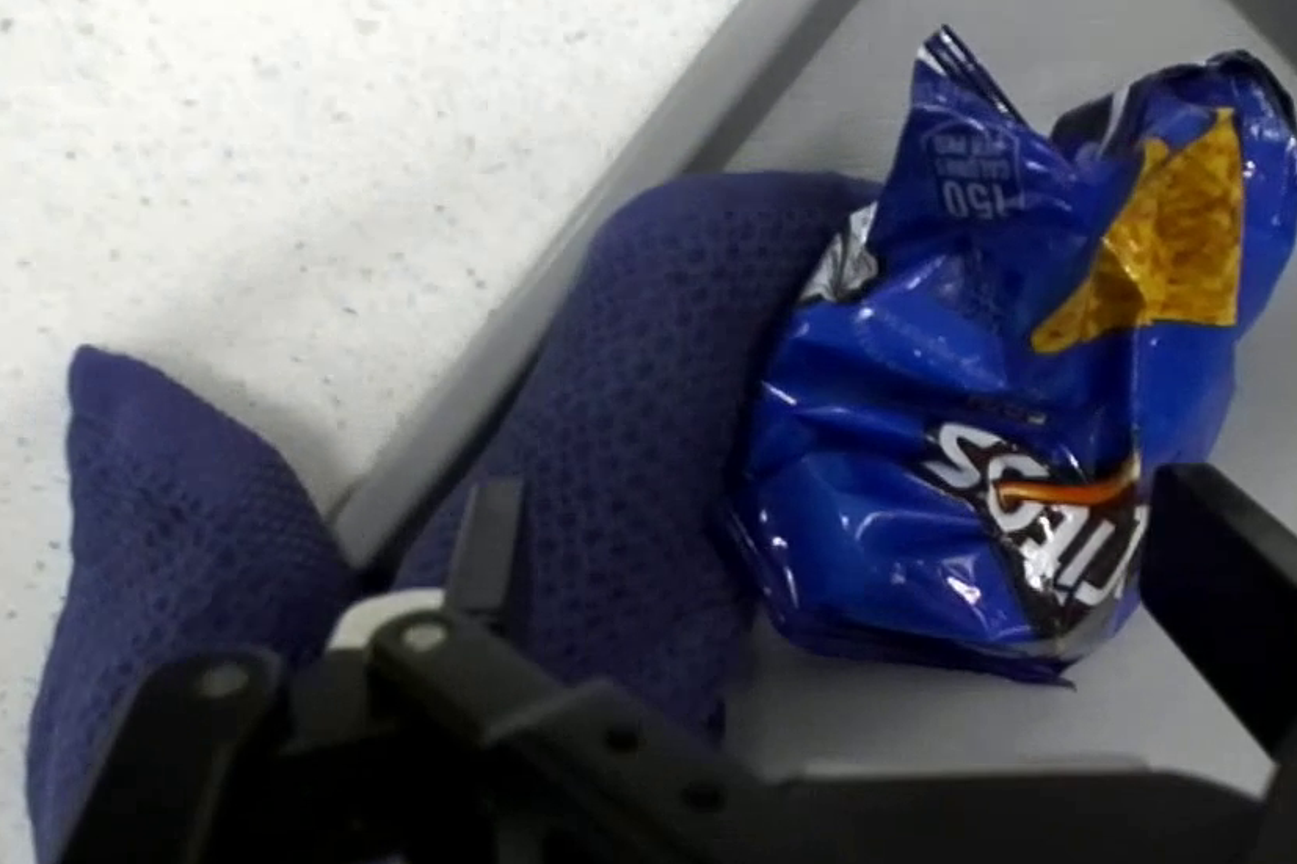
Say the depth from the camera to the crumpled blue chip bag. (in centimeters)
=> I'd say 20.2 centimetres.
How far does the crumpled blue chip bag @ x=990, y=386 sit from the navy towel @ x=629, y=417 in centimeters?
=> Approximately 6.4 centimetres.
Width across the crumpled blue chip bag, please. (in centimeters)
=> Maybe 8.4 centimetres.
